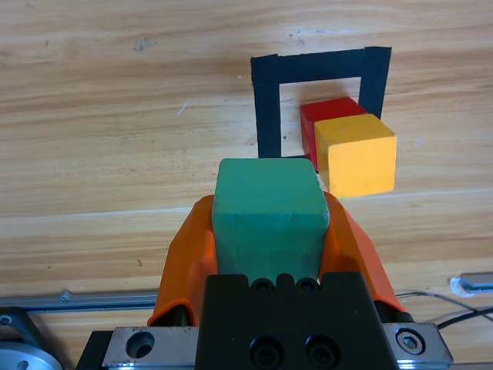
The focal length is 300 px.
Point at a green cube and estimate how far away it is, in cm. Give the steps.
Pixel: (268, 215)
Edges: (212, 221), (328, 221)
Size in pixels = 328 − 212 = 116 px
Actual size ≈ 4.1 cm
Depth = focal length × actual size / size in pixels = 300 × 4.1 / 116 = 10.6 cm
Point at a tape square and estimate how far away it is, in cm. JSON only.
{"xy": [268, 101], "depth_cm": 24.1}
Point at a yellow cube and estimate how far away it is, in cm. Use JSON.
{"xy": [357, 154], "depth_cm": 17.6}
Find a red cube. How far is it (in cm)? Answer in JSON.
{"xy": [327, 116], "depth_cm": 21.1}
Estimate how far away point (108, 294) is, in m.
0.36
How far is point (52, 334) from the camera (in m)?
0.41
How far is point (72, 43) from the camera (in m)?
0.22
